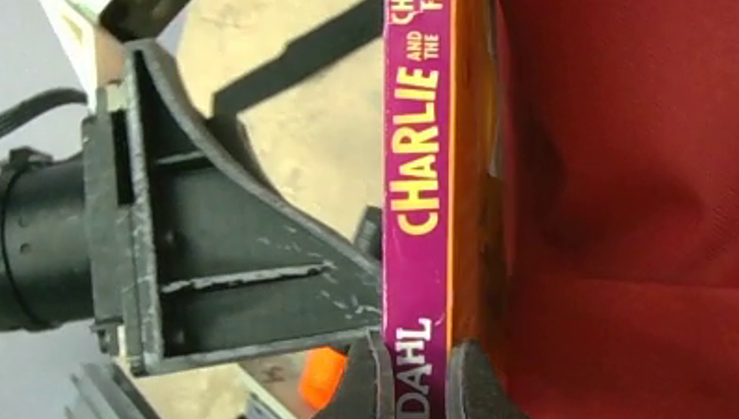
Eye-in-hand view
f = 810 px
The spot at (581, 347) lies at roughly 177 millimeters from the camera.
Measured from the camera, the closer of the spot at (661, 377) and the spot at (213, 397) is the spot at (661, 377).
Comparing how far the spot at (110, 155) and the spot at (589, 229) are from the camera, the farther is the spot at (110, 155).
